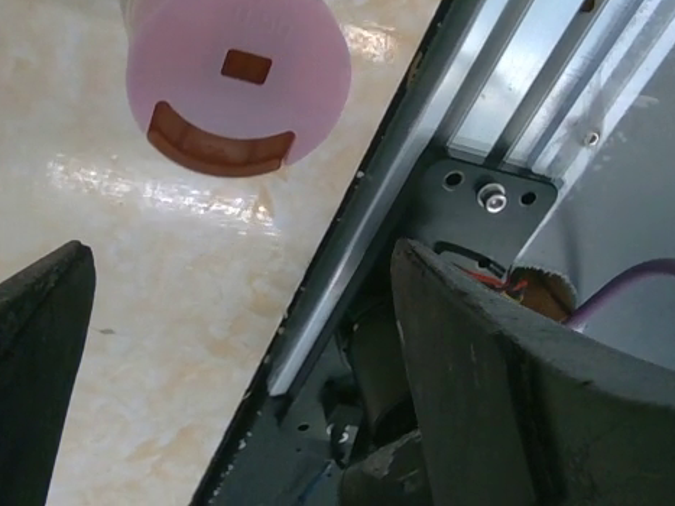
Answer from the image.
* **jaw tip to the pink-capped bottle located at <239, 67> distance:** 1.8 in
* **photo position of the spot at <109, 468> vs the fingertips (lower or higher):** lower
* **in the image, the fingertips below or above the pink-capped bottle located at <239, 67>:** below
